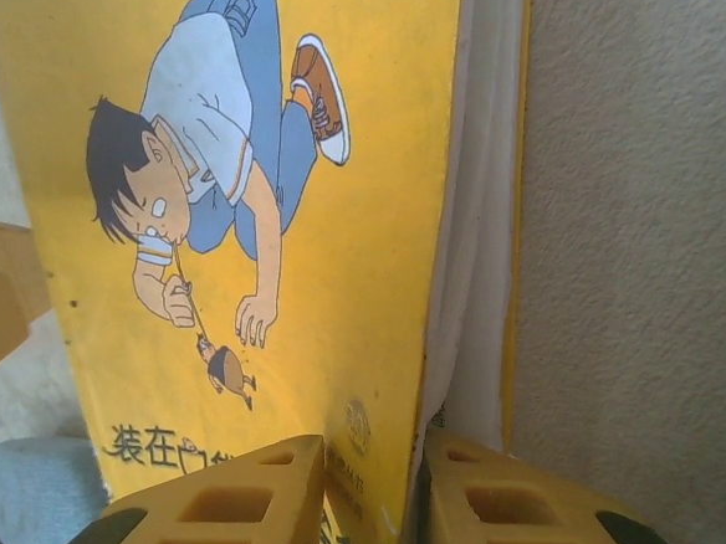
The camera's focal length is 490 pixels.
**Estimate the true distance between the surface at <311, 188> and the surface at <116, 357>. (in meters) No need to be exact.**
~0.10 m

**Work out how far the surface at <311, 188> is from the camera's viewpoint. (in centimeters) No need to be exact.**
Roughly 9 cm from the viewpoint.

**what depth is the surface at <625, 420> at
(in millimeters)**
Roughly 75 mm.

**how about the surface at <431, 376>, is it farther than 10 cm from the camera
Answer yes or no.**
No.

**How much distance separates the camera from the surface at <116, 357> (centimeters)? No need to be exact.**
Depth: 14 cm.

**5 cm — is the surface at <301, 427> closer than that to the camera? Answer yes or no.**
No.

